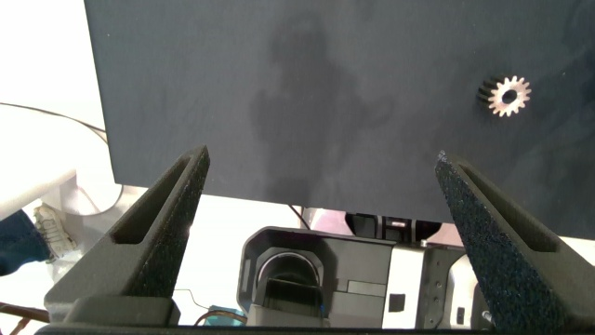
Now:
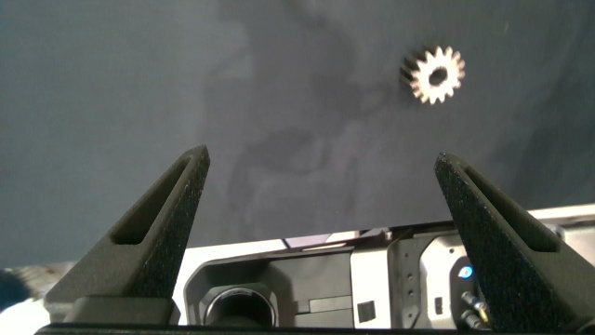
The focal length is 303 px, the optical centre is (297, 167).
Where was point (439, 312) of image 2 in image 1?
[460, 322]
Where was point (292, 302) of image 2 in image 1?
[334, 279]
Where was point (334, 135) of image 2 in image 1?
[416, 129]
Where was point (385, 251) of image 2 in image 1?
[422, 253]
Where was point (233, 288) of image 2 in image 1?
[289, 252]
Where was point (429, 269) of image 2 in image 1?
[456, 281]
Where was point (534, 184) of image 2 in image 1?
[566, 210]
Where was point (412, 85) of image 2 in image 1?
[489, 99]
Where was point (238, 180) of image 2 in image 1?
[333, 149]
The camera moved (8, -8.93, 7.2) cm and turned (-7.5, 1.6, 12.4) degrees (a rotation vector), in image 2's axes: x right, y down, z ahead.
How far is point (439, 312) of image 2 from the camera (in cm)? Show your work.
Same point in image 1: (460, 322)
Lens distortion: small
Without the rotation = (460, 322) rotated by (7.5, -1.6, -12.4) degrees = (465, 239)
Disparity in y = 239 - 312 = -73 px
Pixels from centre = 239 - 167 = 72 px
Depth = (focal length × move down - pixels from centre × move ahead) / disparity = (303 × (-8.93) - 72 × 7.2) / (-73) = (-2705.79 - 518.4) / (-73) = -3224.19 / (-73) = 44.2 cm
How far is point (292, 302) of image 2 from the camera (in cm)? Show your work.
Same point in image 1: (334, 279)
Lens distortion: small
Without the rotation = (334, 279) rotated by (7.5, -1.6, -12.4) degrees = (342, 227)
Disparity in y = 227 - 302 = -75 px
Pixels from centre = 227 - 167 = 60 px
Depth = (focal length × move down - pixels from centre × move ahead) / disparity = (303 × (-8.93) - 60 × 7.2) / (-75) = (-2705.79 - 432) / (-75) = -3137.79 / (-75) = 41.8 cm
